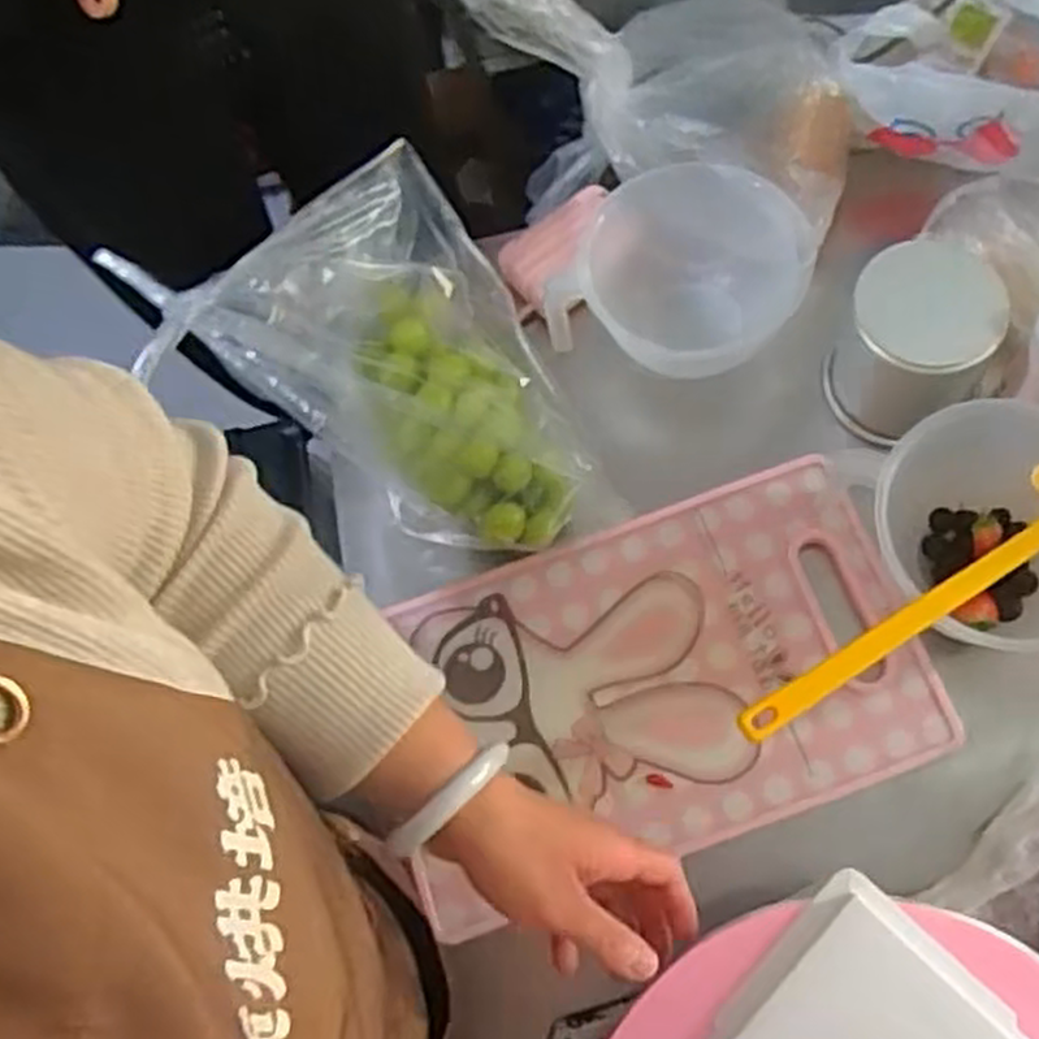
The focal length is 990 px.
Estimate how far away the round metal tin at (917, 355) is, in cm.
69.1
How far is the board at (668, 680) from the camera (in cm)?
65.7
